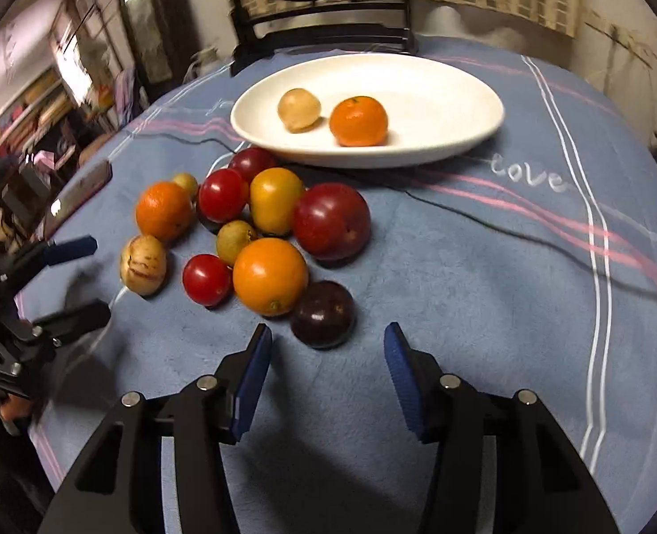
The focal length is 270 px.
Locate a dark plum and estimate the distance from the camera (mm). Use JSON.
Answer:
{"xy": [323, 314], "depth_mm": 112}

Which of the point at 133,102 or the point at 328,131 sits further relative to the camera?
the point at 133,102

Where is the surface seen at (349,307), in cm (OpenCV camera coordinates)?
(0.9, 1.7, 11.5)

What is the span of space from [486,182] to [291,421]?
18.9 cm

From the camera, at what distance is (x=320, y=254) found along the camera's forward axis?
0.138 meters

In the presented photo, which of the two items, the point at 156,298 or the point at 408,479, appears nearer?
the point at 408,479

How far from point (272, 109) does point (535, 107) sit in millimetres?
308

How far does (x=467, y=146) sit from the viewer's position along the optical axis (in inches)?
6.02

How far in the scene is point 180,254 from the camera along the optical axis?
0.175 m

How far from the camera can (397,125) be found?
0.210 m

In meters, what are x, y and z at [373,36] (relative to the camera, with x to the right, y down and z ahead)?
(0.078, -0.396, 0.341)

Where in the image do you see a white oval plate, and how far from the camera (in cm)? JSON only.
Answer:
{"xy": [444, 86], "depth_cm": 23.5}

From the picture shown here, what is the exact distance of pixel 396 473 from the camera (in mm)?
87

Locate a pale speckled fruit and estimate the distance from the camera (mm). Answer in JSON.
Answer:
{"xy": [143, 265], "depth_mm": 143}

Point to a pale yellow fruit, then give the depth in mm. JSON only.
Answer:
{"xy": [299, 109], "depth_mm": 200}

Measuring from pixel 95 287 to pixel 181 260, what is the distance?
0.337 feet

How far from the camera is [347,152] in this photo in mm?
145

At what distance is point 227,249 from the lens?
0.480ft

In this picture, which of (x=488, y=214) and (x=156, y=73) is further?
(x=156, y=73)

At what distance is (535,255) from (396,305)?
3.59 inches

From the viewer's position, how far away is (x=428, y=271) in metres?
0.136
